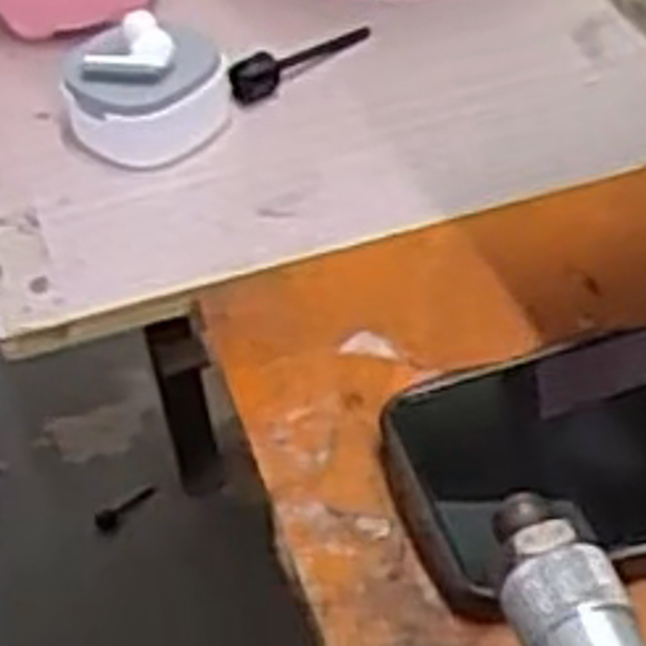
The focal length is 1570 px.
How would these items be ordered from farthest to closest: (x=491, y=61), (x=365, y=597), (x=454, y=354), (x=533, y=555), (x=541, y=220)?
(x=491, y=61)
(x=541, y=220)
(x=454, y=354)
(x=365, y=597)
(x=533, y=555)

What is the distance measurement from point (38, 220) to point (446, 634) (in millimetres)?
225

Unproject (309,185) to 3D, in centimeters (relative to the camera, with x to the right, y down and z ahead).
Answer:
(-0.5, -4.7, 53.9)

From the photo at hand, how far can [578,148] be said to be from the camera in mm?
529

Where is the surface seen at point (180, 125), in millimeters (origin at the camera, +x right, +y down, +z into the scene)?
(-50, -70, 556)

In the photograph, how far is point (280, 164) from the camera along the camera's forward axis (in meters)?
0.551

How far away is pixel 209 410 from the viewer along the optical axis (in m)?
1.411

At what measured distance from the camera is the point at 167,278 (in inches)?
20.15

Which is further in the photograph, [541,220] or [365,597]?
[541,220]

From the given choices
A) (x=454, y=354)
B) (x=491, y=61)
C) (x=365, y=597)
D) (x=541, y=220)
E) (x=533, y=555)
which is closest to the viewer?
(x=533, y=555)

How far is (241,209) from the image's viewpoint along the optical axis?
53.7 centimetres

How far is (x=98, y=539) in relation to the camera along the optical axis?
1.382 metres

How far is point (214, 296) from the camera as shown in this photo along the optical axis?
1.636ft

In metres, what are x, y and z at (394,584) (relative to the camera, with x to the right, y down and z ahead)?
(0.019, 0.068, 0.410)

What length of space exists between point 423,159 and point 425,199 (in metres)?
0.023

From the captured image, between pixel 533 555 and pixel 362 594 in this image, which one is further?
pixel 362 594

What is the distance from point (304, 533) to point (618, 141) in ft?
0.623

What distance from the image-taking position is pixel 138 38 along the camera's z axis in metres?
0.542

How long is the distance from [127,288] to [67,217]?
0.166ft

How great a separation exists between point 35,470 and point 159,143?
0.929 m

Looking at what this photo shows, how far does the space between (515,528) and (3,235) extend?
267 mm

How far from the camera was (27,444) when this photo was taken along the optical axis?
1460mm

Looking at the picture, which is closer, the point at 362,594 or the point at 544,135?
the point at 362,594
